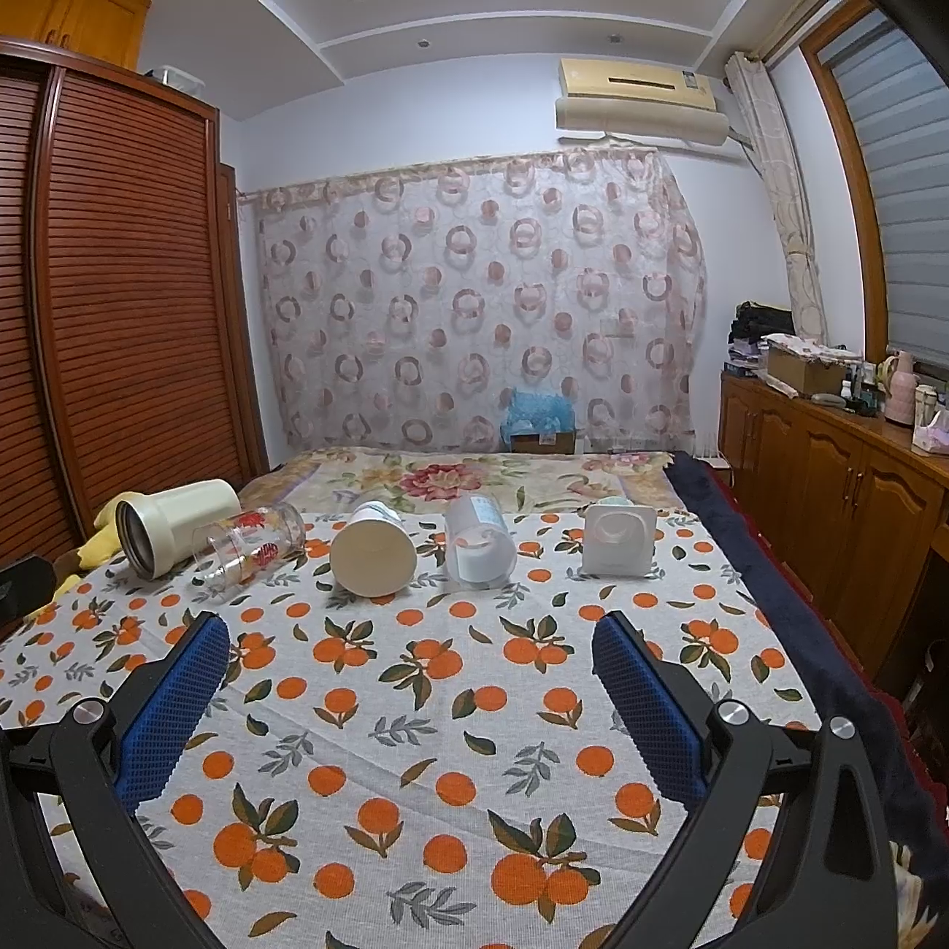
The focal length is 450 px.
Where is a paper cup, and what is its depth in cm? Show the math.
Pixel: (374, 555)
Edge pixels: (343, 528), (409, 580)
Apparent size = sqrt((409 - 343)**2 + (580 - 528)**2) = 84 px
Physical size ~ 7.0 cm
Depth = focal length * physical size / apparent size = 450 * 7.0 / 84 = 37.5 cm
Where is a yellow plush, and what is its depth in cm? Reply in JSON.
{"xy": [103, 545], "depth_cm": 63.0}
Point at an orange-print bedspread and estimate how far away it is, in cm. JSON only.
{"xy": [415, 766], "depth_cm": 21.3}
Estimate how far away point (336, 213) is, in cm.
201.0
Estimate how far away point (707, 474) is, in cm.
119.3
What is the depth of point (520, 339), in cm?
207.3
